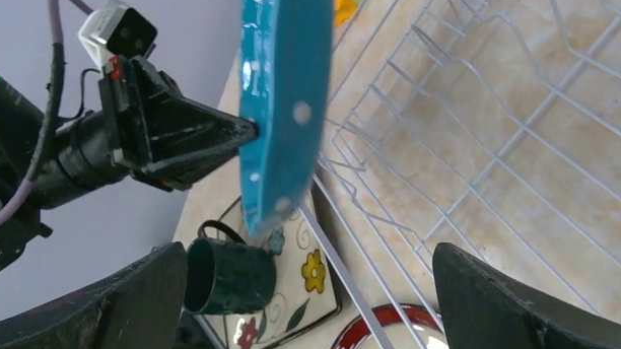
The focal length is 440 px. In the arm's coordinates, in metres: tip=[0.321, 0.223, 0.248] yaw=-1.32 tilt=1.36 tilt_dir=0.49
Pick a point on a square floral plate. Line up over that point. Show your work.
Square floral plate: pixel (304, 304)
Where the gripper would land: (565, 311)
Gap right in the picture ≈ -0.259 m
Gap up in the picture ≈ 0.029 m
Picture right, in the arm's axes = (cos(yaw), sin(yaw)) = (cos(-1.32), sin(-1.32)) = (0.248, -0.969)
Picture up, in the arm's axes = (-sin(yaw), cos(yaw)) = (0.969, 0.248)
Move = gap right × picture right + gap up × picture up = -0.259 × (0.248, -0.969) + 0.029 × (0.969, 0.248) = (-0.036, 0.258) m
Goal = tip + move = (0.321, 0.223) + (-0.036, 0.258) = (0.285, 0.481) m
Distance to move = √((-0.036)² + 0.258²) = 0.260 m
Already lined up (within 0.02 m)? 0.260 ≥ 0.02, so no
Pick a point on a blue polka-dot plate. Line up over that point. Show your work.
Blue polka-dot plate: pixel (287, 0)
Where the gripper would land: (565, 311)
Gap right in the picture ≈ 0.012 m, after correcting for the viewing angle (in raw pixels, the point is left of the landing spot)
Gap up in the picture ≈ 0.085 m
Picture right, in the arm's axes = (cos(yaw), sin(yaw)) = (cos(-1.32), sin(-1.32)) = (0.248, -0.969)
Picture up, in the arm's axes = (-sin(yaw), cos(yaw)) = (0.969, 0.248)
Move = gap right × picture right + gap up × picture up = 0.012 × (0.248, -0.969) + 0.085 × (0.969, 0.248) = (0.085, 0.009) m
Goal = tip + move = (0.321, 0.223) + (0.085, 0.009) = (0.406, 0.232) m
Distance to move = √(0.085² + 0.009²) = 0.085 m
Already lined up (within 0.02 m)? 0.085 ≥ 0.02, so no
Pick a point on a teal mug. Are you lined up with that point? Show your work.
Teal mug: pixel (230, 267)
Where the gripper would land: (565, 311)
Gap right in the picture ≈ -0.318 m
Gap up in the picture ≈ 0.070 m
Picture right, in the arm's axes = (cos(yaw), sin(yaw)) = (cos(-1.32), sin(-1.32)) = (0.248, -0.969)
Picture up, in the arm's axes = (-sin(yaw), cos(yaw)) = (0.969, 0.248)
Move = gap right × picture right + gap up × picture up = -0.318 × (0.248, -0.969) + 0.070 × (0.969, 0.248) = (-0.011, 0.326) m
Goal = tip + move = (0.321, 0.223) + (-0.011, 0.326) = (0.310, 0.549) m
Distance to move = √((-0.011)² + 0.326²) = 0.326 m
Lined up (within 0.02 m)? 0.326 ≥ 0.02, so no
